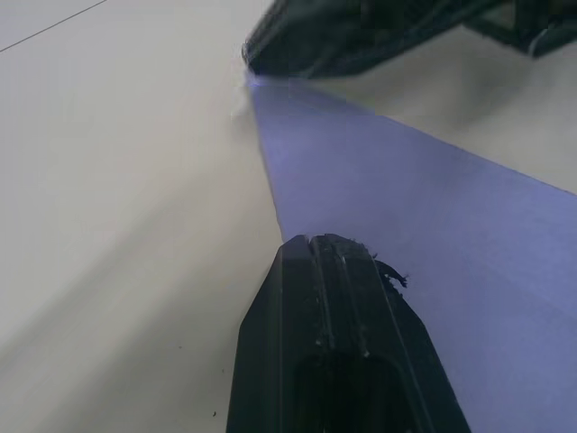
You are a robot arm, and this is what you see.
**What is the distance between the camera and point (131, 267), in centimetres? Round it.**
Close to 11 cm.

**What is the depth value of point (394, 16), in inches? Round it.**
Point (394, 16) sits about 4 in away.

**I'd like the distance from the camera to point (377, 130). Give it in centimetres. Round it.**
Maybe 12 cm.

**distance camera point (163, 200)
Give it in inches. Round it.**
It's about 5 in away.

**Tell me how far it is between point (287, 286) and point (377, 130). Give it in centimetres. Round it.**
8 cm or so.

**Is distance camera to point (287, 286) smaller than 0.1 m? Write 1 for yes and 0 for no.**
1

